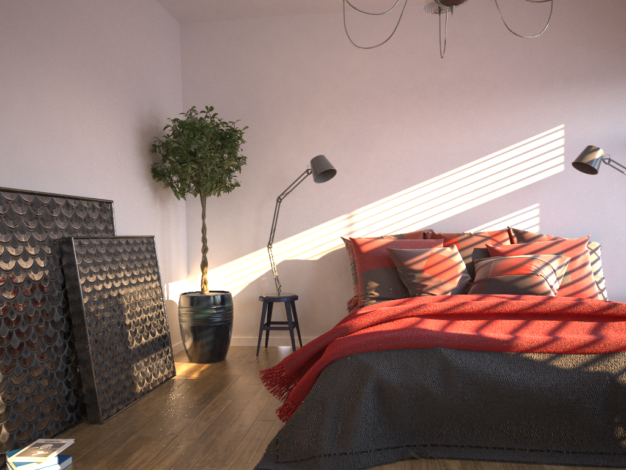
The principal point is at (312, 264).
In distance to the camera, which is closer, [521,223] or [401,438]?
[401,438]

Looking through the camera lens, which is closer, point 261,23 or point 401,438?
point 401,438

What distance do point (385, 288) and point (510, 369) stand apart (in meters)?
1.62

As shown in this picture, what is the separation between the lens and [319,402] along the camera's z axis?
243cm

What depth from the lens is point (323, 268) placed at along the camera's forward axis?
15.8ft

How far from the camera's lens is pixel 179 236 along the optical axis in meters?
4.80

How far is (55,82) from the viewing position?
3030 millimetres

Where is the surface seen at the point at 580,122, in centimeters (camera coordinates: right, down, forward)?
(220, -117, 445)

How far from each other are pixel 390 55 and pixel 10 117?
310cm

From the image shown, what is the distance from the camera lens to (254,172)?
4.85 meters

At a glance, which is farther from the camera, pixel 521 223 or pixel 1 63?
pixel 521 223

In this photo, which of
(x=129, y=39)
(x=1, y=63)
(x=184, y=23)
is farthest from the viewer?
(x=184, y=23)

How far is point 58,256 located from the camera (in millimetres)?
2874

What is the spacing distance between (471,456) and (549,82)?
3.38m

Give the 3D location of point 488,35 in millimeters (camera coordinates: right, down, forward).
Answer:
(1463, -1910, 4507)

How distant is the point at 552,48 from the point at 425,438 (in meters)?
3.56

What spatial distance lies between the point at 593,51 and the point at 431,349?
3332mm

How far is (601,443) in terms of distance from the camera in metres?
2.33

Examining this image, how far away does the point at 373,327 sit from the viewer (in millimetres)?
2778

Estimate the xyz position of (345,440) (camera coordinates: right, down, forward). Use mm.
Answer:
(138, 754, 2320)

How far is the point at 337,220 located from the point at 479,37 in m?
1.92

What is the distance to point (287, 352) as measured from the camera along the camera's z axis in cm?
464

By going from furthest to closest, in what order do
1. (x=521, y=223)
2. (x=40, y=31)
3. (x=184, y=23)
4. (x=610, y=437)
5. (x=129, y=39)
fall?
(x=184, y=23) → (x=521, y=223) → (x=129, y=39) → (x=40, y=31) → (x=610, y=437)
